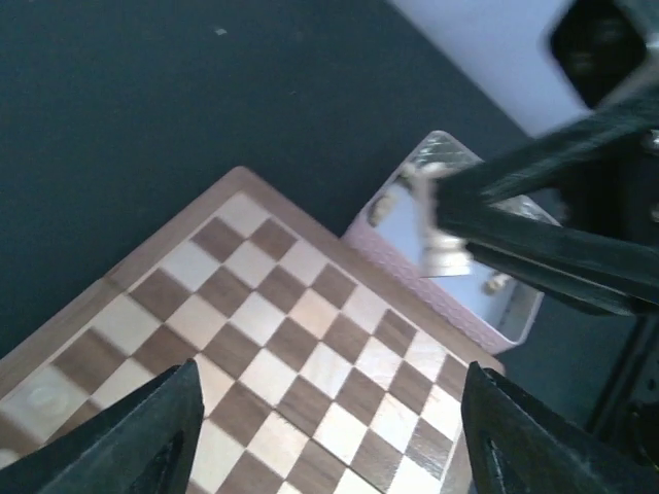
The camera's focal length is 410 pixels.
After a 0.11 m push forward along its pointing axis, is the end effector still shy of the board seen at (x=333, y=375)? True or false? true
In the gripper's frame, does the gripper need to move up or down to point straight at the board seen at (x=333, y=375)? down
